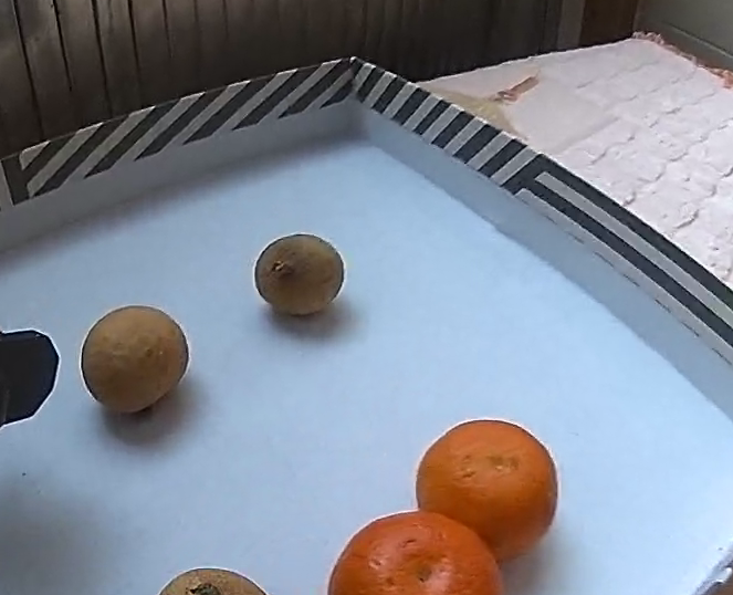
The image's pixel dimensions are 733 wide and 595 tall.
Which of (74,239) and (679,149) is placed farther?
(679,149)

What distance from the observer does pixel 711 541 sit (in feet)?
0.52

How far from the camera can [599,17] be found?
2.247 ft

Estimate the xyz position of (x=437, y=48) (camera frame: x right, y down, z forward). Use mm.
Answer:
(71, -221, 576)

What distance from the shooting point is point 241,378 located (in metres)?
0.18

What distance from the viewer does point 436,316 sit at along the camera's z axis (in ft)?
0.69

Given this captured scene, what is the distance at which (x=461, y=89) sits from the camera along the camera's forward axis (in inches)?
14.63

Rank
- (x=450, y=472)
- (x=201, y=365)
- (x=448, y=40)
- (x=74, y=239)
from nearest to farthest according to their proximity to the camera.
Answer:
(x=450, y=472) < (x=201, y=365) < (x=74, y=239) < (x=448, y=40)

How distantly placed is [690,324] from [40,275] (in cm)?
21.0

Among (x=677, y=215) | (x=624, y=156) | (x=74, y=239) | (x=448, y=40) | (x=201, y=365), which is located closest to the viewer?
(x=201, y=365)

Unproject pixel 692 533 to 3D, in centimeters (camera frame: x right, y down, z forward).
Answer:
(9.0, 5.6, 16.0)

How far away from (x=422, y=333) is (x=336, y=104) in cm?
12.7

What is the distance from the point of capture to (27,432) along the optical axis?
0.516 feet

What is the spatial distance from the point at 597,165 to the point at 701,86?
24.2cm

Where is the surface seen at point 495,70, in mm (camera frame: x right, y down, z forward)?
(85, -143, 407)

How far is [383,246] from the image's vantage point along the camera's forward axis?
235 mm

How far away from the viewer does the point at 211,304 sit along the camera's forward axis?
0.20m

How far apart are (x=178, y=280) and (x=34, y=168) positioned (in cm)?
6.4

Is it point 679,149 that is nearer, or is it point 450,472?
point 450,472

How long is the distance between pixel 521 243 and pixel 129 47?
9.82 inches

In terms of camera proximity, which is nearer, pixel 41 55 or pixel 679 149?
pixel 41 55

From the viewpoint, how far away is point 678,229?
0.28m

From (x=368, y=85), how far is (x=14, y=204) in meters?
0.15
